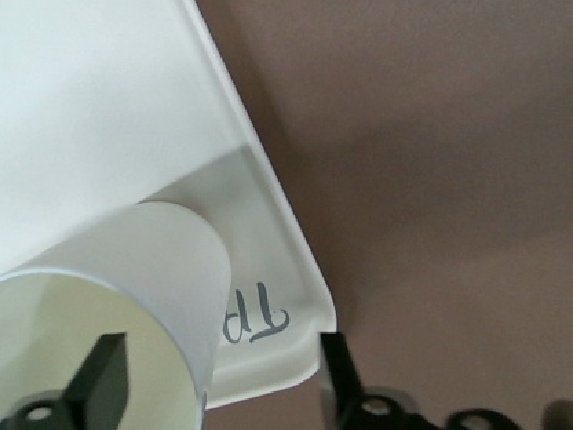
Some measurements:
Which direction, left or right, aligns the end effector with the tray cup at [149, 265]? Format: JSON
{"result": "left"}
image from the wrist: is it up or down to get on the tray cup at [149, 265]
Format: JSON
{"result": "up"}
